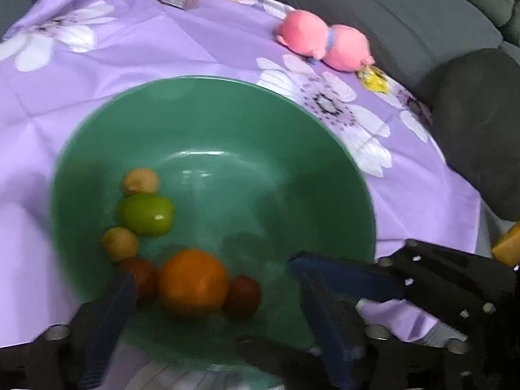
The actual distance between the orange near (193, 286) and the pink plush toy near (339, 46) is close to 47 centimetres.
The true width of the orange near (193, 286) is 4 centimetres.
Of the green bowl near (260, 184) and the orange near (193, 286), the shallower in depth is the orange.
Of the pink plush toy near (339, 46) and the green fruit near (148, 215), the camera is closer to the green fruit.
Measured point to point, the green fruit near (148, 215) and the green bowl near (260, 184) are 11 centimetres apart.
